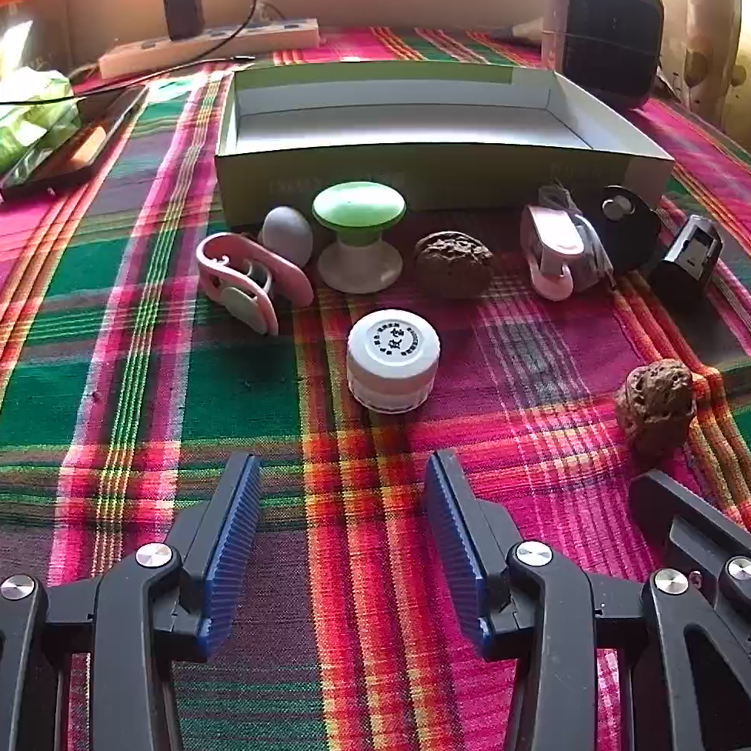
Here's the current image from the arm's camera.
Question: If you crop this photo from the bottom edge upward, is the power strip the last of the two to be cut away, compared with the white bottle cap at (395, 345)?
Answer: yes

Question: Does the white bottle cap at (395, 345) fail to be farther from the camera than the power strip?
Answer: yes

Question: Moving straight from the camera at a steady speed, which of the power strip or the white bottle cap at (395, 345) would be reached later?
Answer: the power strip

